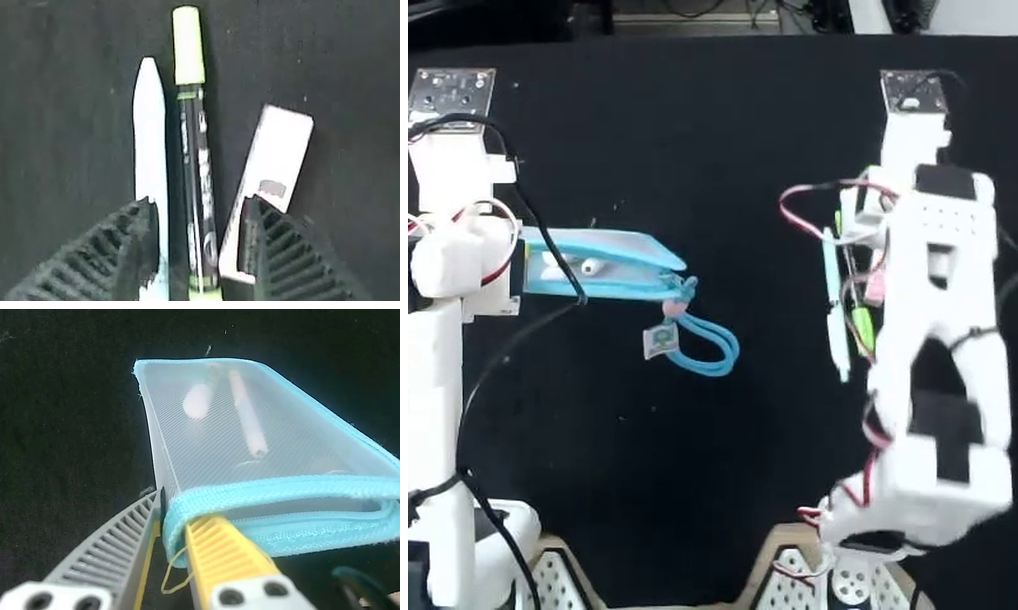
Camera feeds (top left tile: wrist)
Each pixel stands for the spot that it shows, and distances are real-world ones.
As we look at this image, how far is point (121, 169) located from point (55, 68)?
45 mm

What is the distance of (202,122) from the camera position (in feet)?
0.624

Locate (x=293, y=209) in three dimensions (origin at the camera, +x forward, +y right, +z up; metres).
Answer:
(0.198, 0.035, -0.022)

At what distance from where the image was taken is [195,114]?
18.9 centimetres

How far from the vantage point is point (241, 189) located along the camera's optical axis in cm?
19.5

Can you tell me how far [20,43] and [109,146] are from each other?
5.0 cm

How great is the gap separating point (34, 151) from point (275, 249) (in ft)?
0.395

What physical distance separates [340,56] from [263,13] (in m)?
0.033

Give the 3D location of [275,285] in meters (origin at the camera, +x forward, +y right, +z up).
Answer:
(0.101, 0.014, -0.026)

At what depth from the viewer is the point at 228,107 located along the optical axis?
0.645 ft

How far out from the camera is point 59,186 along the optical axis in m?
0.200

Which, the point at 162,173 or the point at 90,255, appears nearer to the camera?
the point at 90,255

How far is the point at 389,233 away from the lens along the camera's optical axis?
19.7 cm

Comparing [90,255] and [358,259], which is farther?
[358,259]

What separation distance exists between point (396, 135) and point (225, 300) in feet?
0.293

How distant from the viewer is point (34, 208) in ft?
0.660

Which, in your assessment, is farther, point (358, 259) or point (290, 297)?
point (358, 259)

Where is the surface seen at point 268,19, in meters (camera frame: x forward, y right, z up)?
(0.194, 0.025, 0.049)

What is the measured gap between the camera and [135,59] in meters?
0.197

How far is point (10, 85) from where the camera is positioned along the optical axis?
0.652 ft

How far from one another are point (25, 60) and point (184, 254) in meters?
0.093
